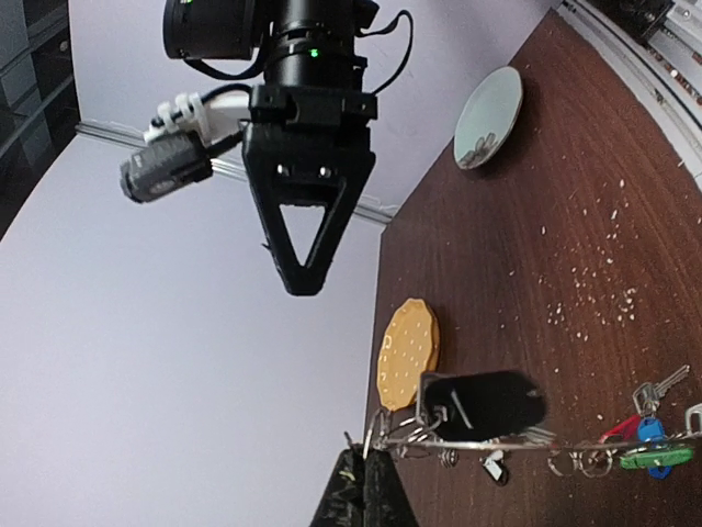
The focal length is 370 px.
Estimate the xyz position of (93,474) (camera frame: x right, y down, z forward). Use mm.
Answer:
(-492, 367, 485)

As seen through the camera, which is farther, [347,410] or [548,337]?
[347,410]

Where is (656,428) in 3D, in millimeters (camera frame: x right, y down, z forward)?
(217, 114, 195)

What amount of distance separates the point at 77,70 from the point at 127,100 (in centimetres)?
17.3

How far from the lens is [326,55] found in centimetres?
18.2

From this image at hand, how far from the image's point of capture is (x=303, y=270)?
0.579ft

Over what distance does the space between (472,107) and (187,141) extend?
0.584m

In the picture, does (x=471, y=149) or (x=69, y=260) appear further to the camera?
(x=69, y=260)

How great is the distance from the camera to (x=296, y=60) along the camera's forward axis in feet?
0.590

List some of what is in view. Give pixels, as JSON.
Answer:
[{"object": "threaded keys", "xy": [645, 437]}, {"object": "keyring", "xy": [516, 446]}]

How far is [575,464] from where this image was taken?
0.257m

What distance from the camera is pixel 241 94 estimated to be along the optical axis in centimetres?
17.9

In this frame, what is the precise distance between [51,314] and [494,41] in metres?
1.034

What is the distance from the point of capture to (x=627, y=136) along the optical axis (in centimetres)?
29.0

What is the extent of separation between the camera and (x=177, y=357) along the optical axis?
2.167 ft

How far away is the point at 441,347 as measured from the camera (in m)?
0.542

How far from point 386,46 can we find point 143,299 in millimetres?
708

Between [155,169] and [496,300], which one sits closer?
[155,169]
